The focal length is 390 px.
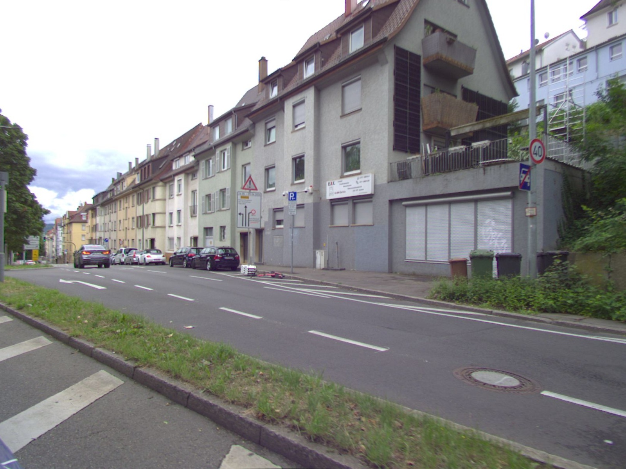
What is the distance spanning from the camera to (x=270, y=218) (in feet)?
81.4

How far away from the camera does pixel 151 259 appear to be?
1327 inches

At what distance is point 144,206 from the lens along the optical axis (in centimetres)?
4652

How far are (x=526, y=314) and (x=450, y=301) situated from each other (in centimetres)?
184

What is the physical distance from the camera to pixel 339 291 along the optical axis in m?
13.0

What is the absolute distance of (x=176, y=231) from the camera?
1521 inches

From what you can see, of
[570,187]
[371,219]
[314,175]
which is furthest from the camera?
[314,175]

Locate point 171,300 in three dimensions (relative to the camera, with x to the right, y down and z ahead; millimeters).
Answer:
(-3854, 1739, 10368)

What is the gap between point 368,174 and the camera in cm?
1810

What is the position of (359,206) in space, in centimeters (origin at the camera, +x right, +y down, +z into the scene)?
(220, -128, 1877)

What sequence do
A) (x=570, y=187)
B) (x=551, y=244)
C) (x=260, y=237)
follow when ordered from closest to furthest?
(x=551, y=244) → (x=570, y=187) → (x=260, y=237)

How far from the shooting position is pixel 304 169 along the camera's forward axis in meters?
21.3

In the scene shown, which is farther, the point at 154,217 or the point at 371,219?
the point at 154,217

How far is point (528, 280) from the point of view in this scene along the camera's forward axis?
9.12m

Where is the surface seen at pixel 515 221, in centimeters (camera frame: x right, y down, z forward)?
(654, -42, 1314)

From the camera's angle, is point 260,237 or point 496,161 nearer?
point 496,161

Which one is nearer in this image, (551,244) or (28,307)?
(28,307)

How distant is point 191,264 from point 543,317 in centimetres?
2080

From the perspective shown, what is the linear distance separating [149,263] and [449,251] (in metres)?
26.9

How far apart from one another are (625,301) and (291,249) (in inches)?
633

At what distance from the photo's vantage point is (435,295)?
10.1m

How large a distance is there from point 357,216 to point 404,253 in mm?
3247

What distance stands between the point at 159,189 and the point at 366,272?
106 feet
